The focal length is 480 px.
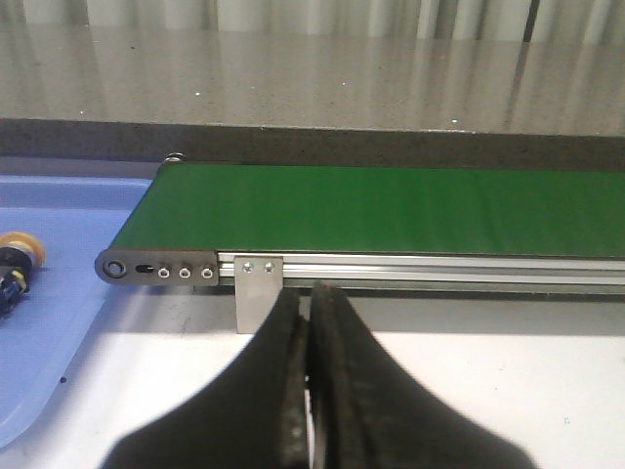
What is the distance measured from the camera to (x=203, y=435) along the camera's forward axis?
61 mm

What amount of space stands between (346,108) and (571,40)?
80.1cm

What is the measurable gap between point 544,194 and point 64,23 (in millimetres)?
1057

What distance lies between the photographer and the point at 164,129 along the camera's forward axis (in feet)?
1.61

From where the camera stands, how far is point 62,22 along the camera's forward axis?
41.96 inches

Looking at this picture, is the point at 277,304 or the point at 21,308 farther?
the point at 21,308

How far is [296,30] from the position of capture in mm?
1066

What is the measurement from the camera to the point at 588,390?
0.32 metres

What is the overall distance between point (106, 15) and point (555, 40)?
988 millimetres

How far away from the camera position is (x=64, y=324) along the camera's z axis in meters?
0.36

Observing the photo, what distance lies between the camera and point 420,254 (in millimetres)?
333

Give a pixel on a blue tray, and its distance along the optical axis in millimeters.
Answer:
(59, 294), 389 millimeters

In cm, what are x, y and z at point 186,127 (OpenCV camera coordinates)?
(-13.0, -8.7, 49.0)

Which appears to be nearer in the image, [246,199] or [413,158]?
[246,199]

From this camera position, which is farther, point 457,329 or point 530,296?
point 530,296

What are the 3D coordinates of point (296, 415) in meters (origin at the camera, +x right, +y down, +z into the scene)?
(-0.003, 0.031, 0.073)

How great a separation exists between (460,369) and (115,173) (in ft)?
1.29

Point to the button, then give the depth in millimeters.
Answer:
(18, 260), 383 millimeters

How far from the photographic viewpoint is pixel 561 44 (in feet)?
3.48
